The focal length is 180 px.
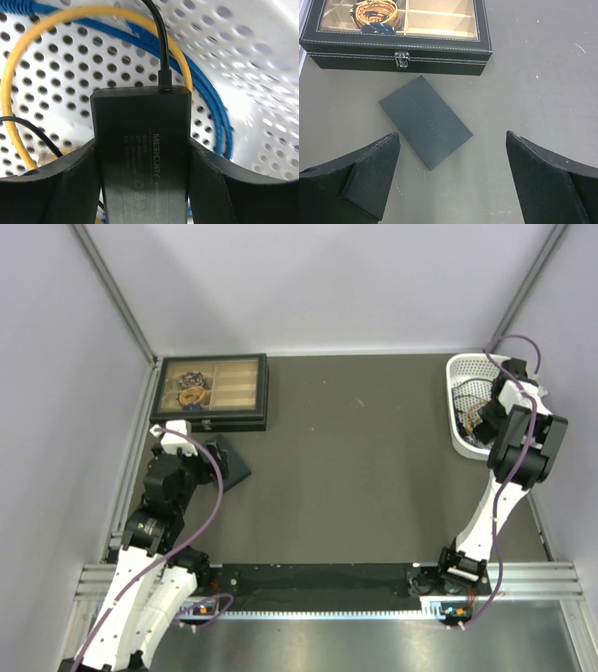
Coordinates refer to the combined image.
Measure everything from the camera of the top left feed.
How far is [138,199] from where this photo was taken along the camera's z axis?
122 millimetres

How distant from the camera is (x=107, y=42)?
0.424 feet

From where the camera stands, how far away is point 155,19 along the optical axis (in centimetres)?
10.2

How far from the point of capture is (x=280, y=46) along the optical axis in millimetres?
70

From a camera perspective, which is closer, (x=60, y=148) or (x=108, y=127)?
(x=108, y=127)

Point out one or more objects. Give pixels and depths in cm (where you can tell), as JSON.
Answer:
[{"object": "black power brick", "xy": [140, 121], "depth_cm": 10.5}, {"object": "blue cable", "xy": [219, 112]}, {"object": "thin black lead", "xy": [161, 42], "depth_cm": 10.7}, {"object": "yellow cable", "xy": [8, 75]}, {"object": "perforated basket", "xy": [261, 56], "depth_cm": 8.4}]

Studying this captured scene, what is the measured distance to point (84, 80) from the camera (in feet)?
0.45

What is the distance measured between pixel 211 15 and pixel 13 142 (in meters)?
0.17

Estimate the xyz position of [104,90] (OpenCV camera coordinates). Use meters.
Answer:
(-0.027, -0.014, 0.112)

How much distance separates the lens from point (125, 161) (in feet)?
0.37

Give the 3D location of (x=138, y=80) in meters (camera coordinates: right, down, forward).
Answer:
(-0.008, -0.025, 0.140)

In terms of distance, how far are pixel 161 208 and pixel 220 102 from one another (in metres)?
0.09

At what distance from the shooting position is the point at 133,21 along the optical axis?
0.380ft

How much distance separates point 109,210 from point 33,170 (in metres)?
0.07

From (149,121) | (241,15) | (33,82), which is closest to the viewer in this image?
(241,15)

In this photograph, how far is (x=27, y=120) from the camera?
14.3cm

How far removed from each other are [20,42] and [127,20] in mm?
74
